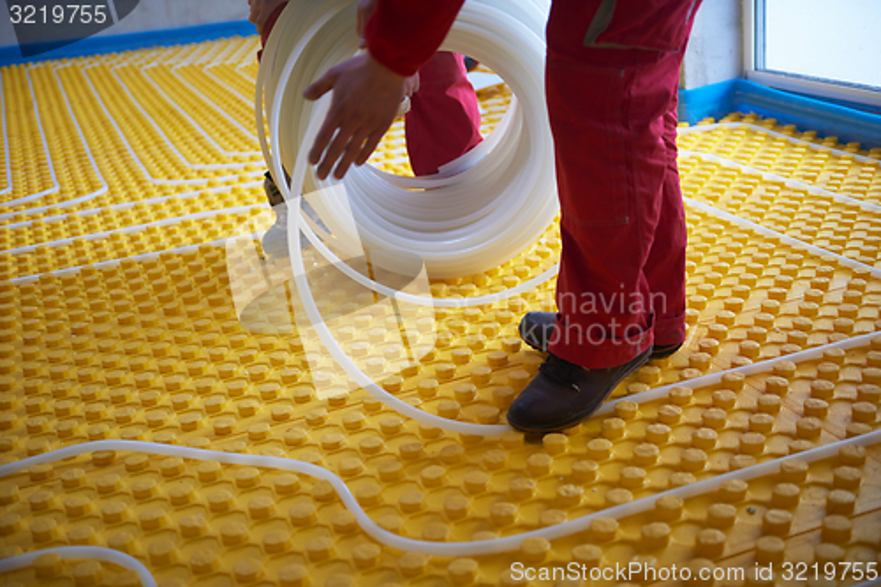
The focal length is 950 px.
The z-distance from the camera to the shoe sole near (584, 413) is 4.8 feet.
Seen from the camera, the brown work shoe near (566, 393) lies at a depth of 4.8 feet.
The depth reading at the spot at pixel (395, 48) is 3.8 feet.
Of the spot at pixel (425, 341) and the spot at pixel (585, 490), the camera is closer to the spot at pixel (585, 490).
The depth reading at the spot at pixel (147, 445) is 5.0 feet.
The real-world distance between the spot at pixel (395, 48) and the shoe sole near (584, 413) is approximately 2.1 feet.
